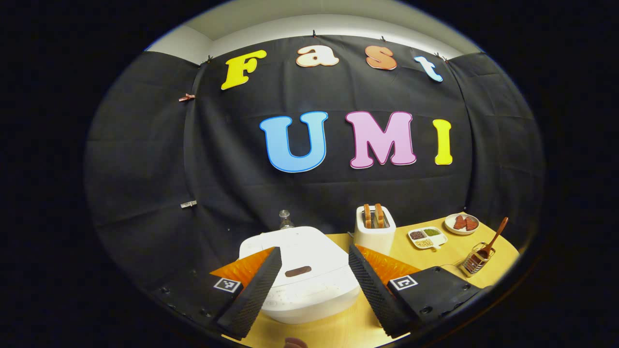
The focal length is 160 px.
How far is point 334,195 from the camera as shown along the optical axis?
2.341 ft

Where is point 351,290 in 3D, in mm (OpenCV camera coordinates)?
(67, 204, 177)

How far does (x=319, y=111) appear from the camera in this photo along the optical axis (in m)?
0.676

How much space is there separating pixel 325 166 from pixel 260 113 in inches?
17.62

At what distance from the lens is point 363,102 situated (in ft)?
2.096

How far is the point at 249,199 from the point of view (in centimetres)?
74.6

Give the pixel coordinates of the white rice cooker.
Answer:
[300, 275]

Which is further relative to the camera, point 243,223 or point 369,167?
point 243,223

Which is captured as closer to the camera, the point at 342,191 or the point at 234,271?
the point at 234,271

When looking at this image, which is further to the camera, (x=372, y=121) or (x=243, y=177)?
(x=243, y=177)

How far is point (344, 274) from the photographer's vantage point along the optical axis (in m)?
0.220

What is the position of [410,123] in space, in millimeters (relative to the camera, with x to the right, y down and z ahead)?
(502, -302, 604)

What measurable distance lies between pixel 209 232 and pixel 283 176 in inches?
24.32

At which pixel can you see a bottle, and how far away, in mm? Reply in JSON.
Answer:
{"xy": [285, 220], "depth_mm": 555}

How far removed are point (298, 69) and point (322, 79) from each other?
155mm

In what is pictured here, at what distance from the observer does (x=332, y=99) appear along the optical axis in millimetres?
663

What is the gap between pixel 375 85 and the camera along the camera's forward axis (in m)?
0.607

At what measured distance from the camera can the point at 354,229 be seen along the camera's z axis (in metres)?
0.718

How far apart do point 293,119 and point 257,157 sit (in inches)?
10.78
